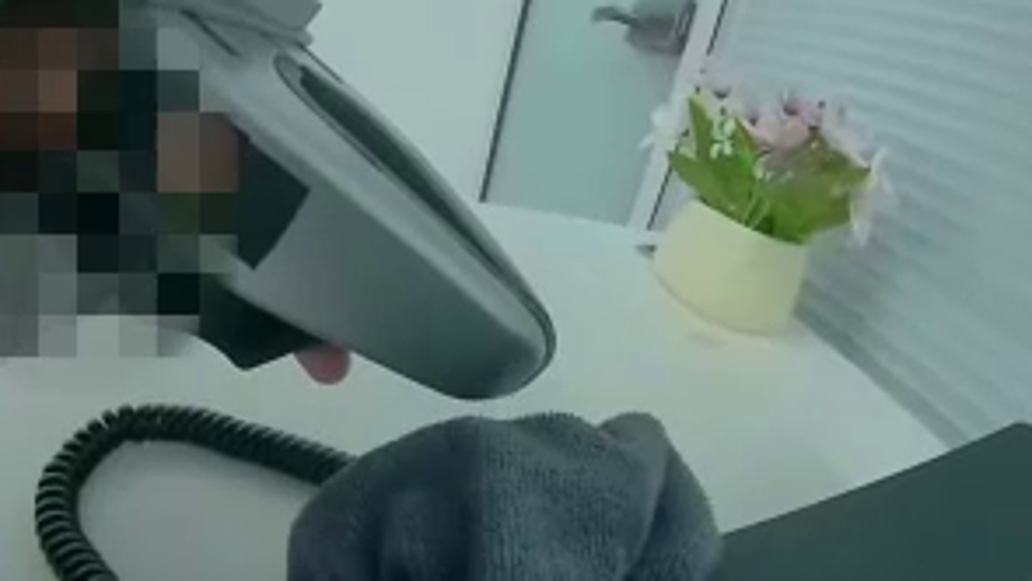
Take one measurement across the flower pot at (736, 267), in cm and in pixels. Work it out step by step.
Real size ≈ 12.4 cm
Opposite edges: (656, 242), (795, 300)
Apparent size = √((795 - 656)² + (300 - 242)²) = 151 px
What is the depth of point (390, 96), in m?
1.427
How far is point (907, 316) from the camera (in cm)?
37.7
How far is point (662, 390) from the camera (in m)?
0.298
